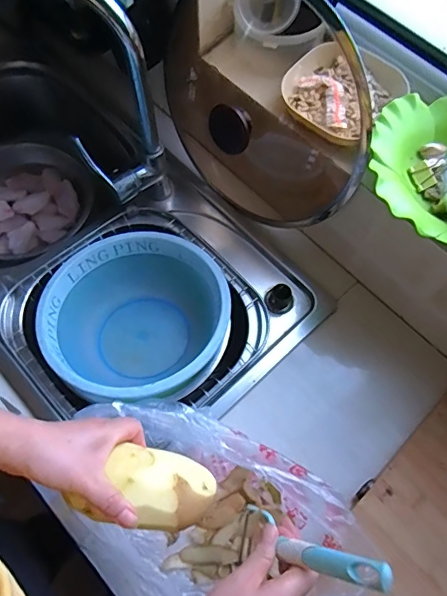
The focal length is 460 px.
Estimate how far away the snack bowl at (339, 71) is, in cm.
57.5
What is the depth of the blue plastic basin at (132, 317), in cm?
63.7
